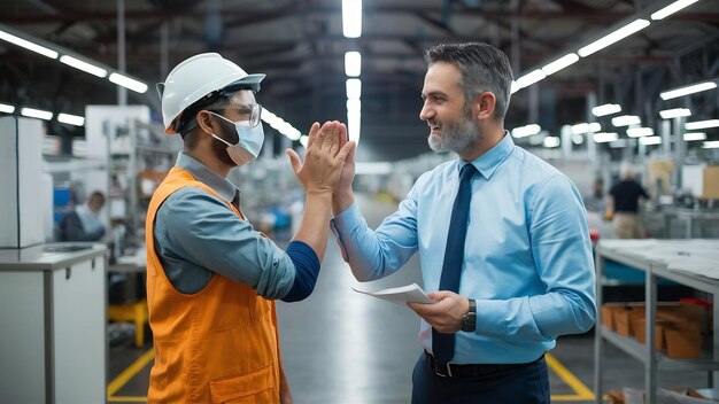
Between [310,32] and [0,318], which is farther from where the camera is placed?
[310,32]

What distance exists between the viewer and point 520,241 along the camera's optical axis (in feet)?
6.09

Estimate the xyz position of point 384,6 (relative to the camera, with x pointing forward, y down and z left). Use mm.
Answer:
(13438, -4258, -537)

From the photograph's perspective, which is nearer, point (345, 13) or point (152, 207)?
point (152, 207)

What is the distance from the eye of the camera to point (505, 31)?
1641 cm

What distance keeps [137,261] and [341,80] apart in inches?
699

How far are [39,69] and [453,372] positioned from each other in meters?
15.4

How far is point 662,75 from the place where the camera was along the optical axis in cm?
1631

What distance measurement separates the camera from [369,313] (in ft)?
25.8

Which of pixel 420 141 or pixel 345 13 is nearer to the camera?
pixel 345 13

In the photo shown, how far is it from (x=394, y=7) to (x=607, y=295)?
28.8 ft

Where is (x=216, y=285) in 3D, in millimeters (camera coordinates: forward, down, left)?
(1720, 232, 398)

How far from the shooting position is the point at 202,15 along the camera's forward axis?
12.1 metres

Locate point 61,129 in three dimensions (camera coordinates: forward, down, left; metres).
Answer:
(15.67, -1.85, 7.56)

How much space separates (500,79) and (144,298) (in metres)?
5.75

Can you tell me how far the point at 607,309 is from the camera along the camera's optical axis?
4.07m

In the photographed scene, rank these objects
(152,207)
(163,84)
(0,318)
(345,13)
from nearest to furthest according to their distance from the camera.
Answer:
(152,207) → (163,84) → (0,318) → (345,13)

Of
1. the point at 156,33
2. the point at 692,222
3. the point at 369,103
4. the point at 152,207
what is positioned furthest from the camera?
the point at 369,103

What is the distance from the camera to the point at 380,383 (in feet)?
17.0

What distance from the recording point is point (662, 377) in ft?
17.5

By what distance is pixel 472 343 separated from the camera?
6.34ft

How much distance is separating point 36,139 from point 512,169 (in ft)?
8.98

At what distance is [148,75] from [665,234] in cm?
1338
